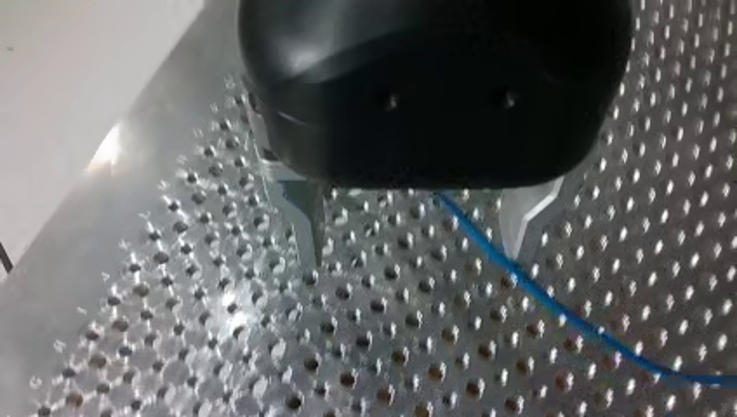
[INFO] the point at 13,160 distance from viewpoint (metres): 0.326
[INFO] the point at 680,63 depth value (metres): 0.349
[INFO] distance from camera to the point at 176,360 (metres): 0.273
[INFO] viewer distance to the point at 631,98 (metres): 0.338
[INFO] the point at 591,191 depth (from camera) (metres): 0.311
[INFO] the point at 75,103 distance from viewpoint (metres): 0.343
